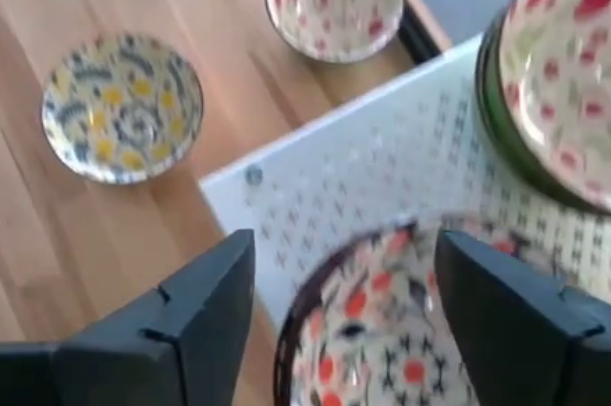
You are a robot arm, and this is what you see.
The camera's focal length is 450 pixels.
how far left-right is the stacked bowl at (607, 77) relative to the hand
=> 5.9 inches to the right
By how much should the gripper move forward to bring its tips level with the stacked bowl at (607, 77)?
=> about 5.7 inches
